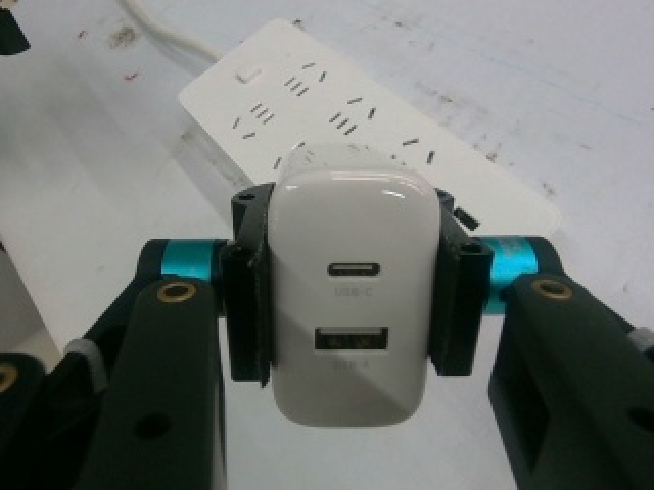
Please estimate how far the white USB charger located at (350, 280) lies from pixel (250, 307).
Around 0.8 in, point to point.
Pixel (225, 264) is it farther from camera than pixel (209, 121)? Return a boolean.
false
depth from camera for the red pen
I can't tell, because I don't see any red pen.
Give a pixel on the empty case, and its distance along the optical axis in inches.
I don't see any empty case in this image.
